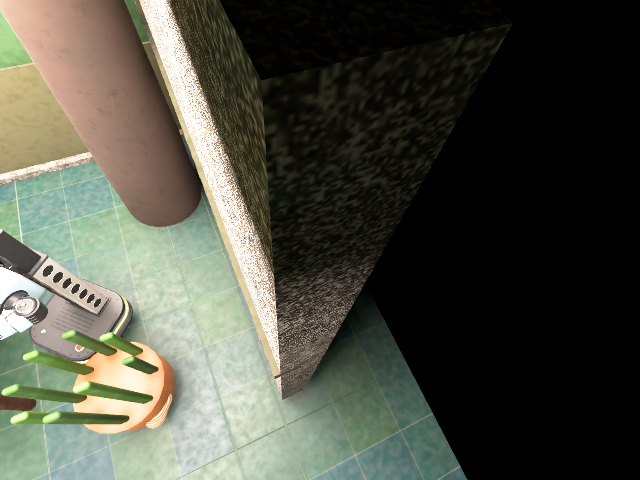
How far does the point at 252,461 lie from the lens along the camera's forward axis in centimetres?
214.0

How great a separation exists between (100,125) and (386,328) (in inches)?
83.11

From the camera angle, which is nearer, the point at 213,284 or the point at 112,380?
the point at 112,380

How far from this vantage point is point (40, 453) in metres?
2.068

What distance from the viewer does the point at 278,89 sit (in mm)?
177

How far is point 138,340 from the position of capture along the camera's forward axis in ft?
7.827

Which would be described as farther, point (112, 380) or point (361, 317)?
point (361, 317)

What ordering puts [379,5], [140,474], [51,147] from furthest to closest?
[51,147]
[140,474]
[379,5]

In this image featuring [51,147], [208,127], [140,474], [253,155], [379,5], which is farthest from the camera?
[51,147]

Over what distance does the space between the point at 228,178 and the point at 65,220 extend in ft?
9.295

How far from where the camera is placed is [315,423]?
2.258 m

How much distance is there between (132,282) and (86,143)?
977 millimetres

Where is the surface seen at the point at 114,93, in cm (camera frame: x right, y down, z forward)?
(-98.2, -70.0, 174.9)

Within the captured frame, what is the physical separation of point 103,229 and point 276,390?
68.06 inches

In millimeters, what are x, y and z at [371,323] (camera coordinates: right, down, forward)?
(362, 587, 2573)

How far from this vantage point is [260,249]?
1.400 feet

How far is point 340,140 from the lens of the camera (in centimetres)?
23.3

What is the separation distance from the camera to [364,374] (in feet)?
7.921

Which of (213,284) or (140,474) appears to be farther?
(213,284)

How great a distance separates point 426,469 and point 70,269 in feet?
8.793

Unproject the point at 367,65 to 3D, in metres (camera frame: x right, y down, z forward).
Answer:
(0.024, -0.090, 0.188)

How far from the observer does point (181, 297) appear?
2538mm

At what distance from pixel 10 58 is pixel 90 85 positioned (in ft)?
3.366
